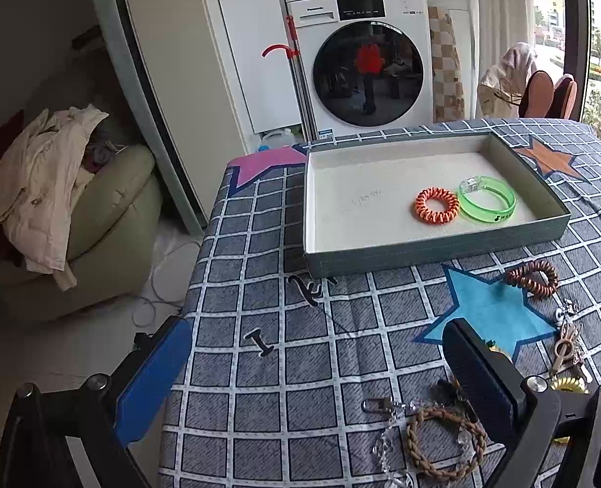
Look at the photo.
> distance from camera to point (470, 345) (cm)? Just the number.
8.4
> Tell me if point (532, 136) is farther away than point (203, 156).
Nope
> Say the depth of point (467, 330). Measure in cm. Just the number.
9.1
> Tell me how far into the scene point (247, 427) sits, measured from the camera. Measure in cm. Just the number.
19.6
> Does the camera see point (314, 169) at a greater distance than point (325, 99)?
Nope
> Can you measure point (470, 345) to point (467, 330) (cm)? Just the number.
0.8
